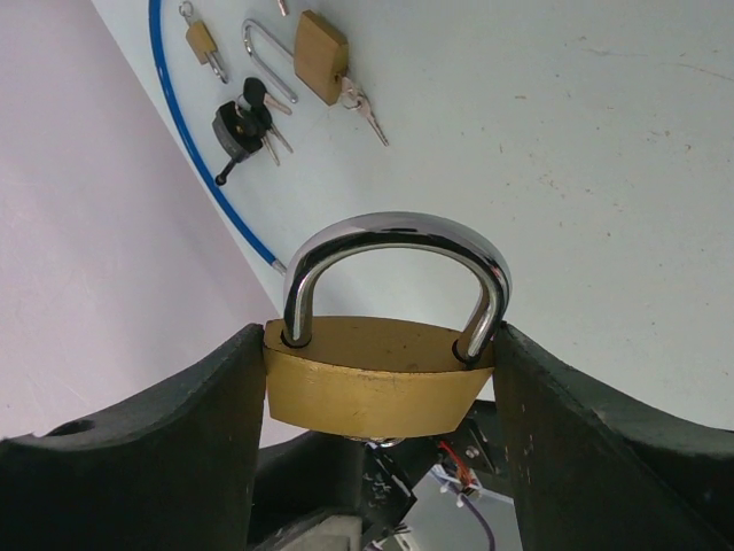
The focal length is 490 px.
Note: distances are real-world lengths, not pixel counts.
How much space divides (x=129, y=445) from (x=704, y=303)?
303 mm

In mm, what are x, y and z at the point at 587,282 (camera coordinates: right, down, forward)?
(147, 5, 322)

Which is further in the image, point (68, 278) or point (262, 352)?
point (68, 278)

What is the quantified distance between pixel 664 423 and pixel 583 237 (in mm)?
253

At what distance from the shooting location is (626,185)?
0.270 meters

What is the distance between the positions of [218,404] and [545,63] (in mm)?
257

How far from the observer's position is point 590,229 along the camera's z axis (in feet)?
0.986

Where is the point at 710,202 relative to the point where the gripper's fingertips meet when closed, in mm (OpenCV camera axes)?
(169, -55, 92)

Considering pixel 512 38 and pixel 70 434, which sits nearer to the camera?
pixel 70 434

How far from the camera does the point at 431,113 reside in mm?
346

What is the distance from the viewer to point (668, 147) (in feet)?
0.799

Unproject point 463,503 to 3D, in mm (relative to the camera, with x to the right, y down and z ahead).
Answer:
(123, 287, 614)

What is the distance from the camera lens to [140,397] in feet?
0.301

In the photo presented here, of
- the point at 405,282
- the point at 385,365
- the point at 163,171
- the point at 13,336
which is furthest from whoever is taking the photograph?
the point at 163,171

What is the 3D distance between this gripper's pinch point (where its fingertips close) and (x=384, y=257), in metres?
0.334

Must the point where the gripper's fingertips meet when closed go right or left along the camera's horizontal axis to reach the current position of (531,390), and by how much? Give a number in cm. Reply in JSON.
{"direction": "right", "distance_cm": 3.0}

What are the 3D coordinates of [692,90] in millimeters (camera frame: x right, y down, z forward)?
(152, -86, 223)

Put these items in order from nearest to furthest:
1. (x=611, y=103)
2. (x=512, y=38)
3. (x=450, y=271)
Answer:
(x=611, y=103), (x=512, y=38), (x=450, y=271)

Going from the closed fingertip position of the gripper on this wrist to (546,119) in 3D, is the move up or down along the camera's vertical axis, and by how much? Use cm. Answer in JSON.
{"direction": "up", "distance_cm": 10.9}

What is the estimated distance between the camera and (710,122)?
22.4cm

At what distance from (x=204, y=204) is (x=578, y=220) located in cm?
63.7

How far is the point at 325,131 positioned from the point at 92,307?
1.534 feet

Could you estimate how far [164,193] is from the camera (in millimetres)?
770

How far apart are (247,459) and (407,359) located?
0.047 metres

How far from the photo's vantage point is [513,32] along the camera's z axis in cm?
27.3

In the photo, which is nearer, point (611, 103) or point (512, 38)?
point (611, 103)

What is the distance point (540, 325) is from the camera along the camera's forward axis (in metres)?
0.375
